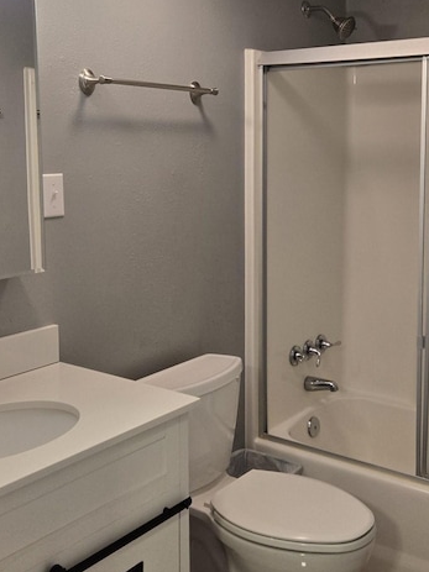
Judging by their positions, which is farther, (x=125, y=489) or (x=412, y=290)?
(x=412, y=290)

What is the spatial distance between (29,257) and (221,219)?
0.93m

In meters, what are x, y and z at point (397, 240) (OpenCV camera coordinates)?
(0.86, -0.22, 3.32)

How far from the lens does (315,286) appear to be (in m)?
3.30

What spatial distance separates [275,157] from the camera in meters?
2.94

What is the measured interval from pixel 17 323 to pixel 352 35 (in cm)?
218

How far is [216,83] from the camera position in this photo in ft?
8.67

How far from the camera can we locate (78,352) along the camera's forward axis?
2259 mm

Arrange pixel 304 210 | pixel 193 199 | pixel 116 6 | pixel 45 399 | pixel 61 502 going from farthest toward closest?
pixel 304 210
pixel 193 199
pixel 116 6
pixel 45 399
pixel 61 502

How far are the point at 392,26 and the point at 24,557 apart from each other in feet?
8.89

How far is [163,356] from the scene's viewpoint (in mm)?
2556

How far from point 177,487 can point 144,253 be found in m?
0.85

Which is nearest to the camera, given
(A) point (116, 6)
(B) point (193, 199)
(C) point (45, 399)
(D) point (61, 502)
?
(D) point (61, 502)

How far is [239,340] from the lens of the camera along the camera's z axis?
2942mm

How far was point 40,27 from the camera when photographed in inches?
78.5

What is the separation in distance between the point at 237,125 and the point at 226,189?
26 centimetres

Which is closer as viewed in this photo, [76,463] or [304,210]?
[76,463]

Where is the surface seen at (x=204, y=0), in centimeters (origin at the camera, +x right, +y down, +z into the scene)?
(-4, -104, 253)

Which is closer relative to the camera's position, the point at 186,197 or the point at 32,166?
the point at 32,166

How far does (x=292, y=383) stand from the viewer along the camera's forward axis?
318 cm

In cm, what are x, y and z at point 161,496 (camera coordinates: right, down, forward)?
(-13, 51, 181)

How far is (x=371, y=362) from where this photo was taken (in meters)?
3.46

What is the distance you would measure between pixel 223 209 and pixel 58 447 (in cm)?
141
